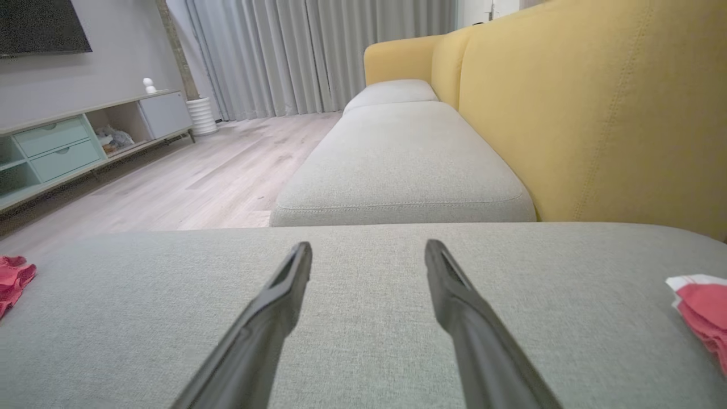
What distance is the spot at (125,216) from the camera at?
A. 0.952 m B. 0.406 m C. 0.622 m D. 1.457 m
D

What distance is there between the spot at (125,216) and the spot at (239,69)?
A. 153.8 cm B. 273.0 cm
B

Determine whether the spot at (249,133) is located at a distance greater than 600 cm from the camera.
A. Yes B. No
B

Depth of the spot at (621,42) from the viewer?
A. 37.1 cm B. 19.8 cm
A

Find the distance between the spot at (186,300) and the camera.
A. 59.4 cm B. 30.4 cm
B

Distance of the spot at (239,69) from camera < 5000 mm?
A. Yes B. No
A

